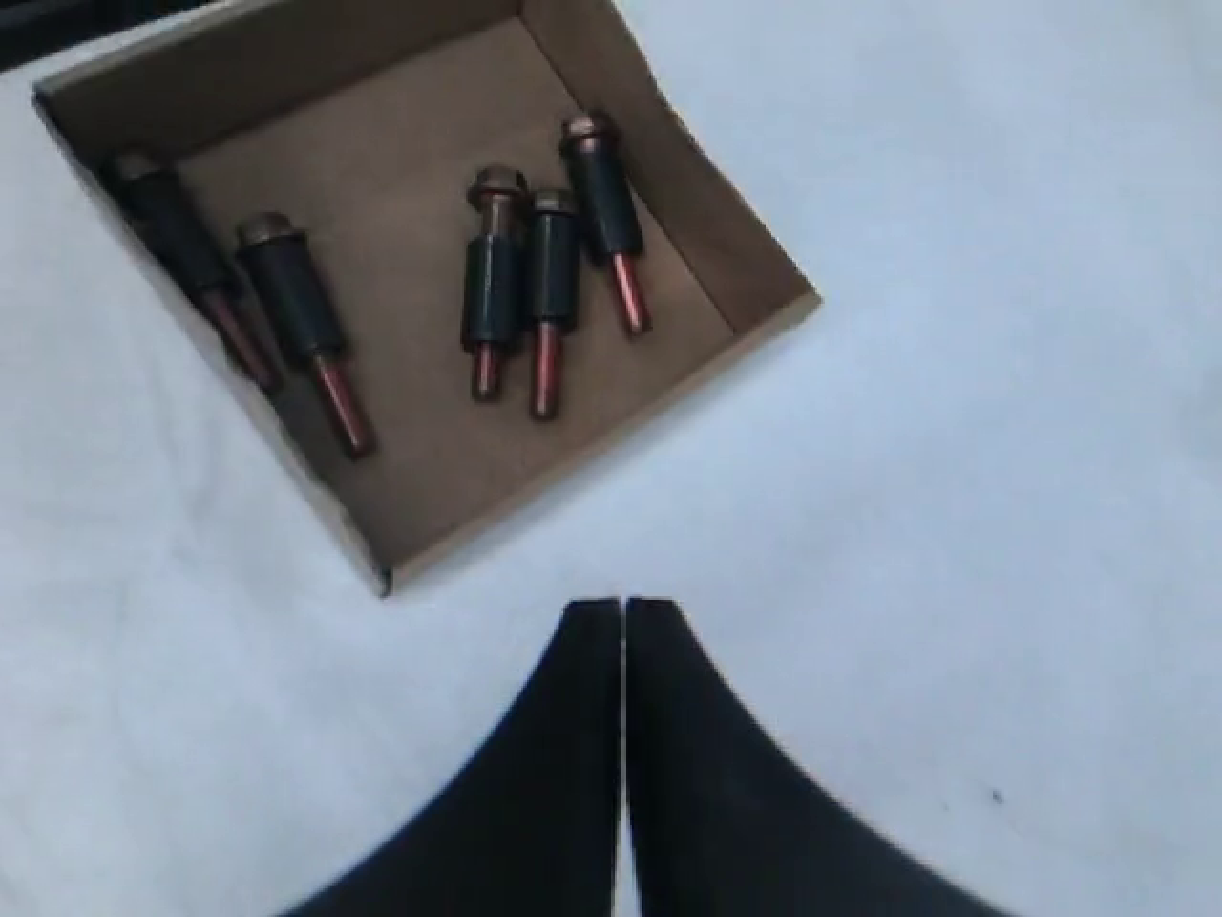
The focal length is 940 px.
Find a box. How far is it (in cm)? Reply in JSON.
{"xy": [350, 115], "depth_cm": 30.5}
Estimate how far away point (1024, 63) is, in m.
0.396
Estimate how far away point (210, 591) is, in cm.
26.7
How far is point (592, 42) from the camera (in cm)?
29.3
